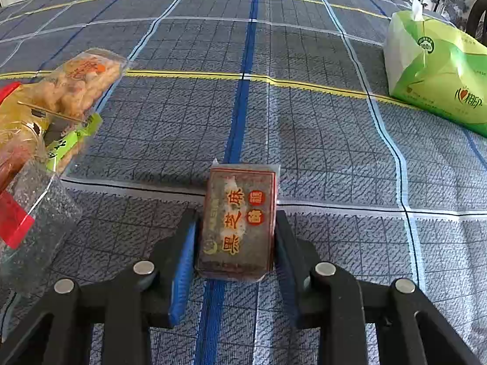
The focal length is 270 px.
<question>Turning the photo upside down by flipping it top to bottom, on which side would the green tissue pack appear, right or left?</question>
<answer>right</answer>
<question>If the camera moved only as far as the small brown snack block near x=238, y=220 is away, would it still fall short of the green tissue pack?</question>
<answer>yes</answer>
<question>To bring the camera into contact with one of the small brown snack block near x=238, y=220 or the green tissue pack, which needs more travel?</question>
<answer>the green tissue pack</answer>
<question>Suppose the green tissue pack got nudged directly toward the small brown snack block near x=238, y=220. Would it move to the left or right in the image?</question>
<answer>left</answer>
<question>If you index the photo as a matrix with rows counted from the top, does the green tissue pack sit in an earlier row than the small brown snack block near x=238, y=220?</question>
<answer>yes</answer>
